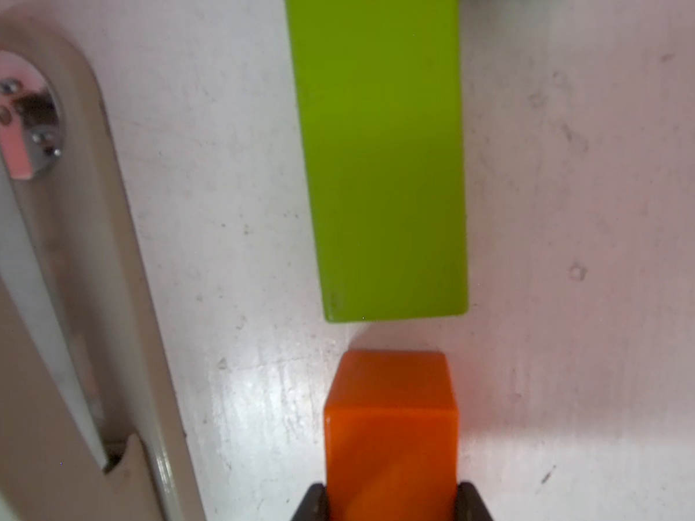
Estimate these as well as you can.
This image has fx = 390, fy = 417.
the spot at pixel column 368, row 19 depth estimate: 0.07 m.
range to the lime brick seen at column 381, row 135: 0.07 m.
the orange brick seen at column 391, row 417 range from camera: 0.08 m.
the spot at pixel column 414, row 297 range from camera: 0.08 m.
